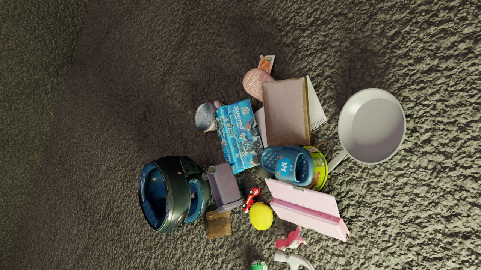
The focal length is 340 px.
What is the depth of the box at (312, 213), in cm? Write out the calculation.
Endpoints: (269, 203), (349, 231)
Actual span ~ 23.8 cm
Span in pixels = sqrt((349 - 269)**2 + (231 - 203)**2) = 85 px
Distance = focal length * actual span / span in pixels = 340 * 23.8 / 85 = 95.2 cm
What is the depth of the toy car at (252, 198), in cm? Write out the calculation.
Endpoints: (257, 187), (245, 212)
Actual span ~ 9.6 cm
Span in pixels = sqrt((257 - 245)**2 + (212 - 187)**2) = 28 px
Distance = focal length * actual span / span in pixels = 340 * 9.6 / 28 = 116.6 cm
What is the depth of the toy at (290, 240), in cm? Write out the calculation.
Endpoints: (275, 247), (301, 235)
Actual span ~ 8.7 cm
Span in pixels = sqrt((301 - 275)**2 + (247 - 235)**2) = 29 px
Distance = focal length * actual span / span in pixels = 340 * 8.7 / 29 = 102.0 cm
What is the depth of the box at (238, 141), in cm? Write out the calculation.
Endpoints: (229, 104), (248, 168)
Actual span ~ 23.9 cm
Span in pixels = sqrt((248 - 229)**2 + (168 - 104)**2) = 67 px
Distance = focal length * actual span / span in pixels = 340 * 23.9 / 67 = 121.3 cm
